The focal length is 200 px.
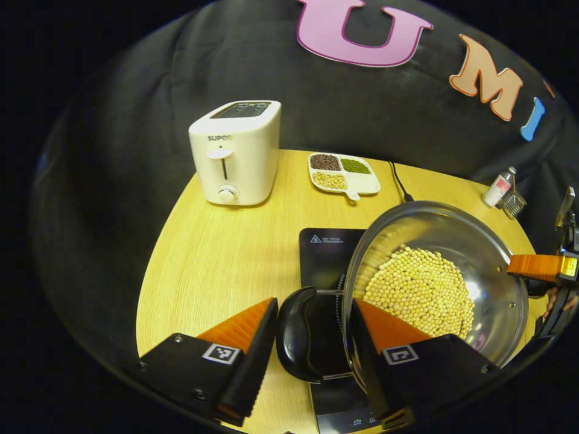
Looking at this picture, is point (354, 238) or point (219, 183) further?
point (219, 183)

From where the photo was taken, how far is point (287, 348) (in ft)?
0.282

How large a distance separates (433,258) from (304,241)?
0.558ft

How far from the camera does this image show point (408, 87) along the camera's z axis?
295 mm

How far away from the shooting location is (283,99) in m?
0.374

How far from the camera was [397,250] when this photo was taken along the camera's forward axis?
19.6 centimetres

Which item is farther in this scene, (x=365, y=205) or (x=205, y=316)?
(x=365, y=205)

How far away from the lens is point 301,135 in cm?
44.7

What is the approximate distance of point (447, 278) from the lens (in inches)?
6.67

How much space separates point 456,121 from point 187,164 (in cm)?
76.3

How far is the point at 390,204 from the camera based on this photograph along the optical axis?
1.166 ft

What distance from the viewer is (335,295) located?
0.175 m

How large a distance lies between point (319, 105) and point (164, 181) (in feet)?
1.505

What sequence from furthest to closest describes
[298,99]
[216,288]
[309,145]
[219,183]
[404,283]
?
[309,145], [298,99], [219,183], [216,288], [404,283]

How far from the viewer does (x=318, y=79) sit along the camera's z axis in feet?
1.105

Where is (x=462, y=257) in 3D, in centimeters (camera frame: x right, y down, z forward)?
(23.5, 6.4, 18.0)

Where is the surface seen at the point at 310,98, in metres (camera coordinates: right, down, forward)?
(0.038, -0.321, 0.378)

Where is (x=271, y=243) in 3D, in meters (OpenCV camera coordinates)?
(-0.027, 0.044, 0.275)

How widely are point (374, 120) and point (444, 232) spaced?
0.390 m

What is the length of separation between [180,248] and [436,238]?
0.360 m

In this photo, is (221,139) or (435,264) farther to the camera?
(221,139)

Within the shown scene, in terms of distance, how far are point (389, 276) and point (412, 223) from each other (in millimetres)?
71

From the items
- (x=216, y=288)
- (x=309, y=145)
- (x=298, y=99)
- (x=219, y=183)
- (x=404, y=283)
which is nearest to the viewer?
(x=404, y=283)
